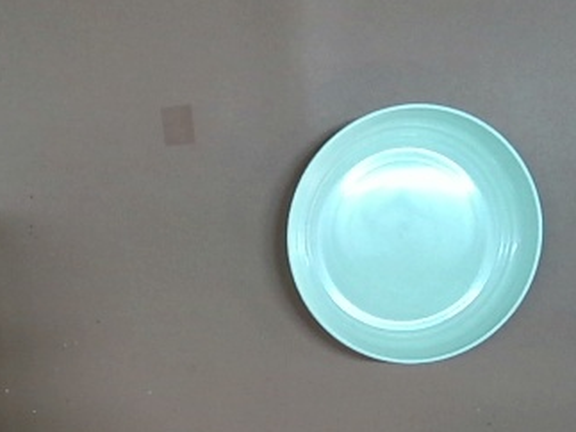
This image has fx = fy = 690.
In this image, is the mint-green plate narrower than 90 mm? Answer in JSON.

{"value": false}

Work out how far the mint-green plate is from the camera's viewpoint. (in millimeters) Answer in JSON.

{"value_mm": 546}

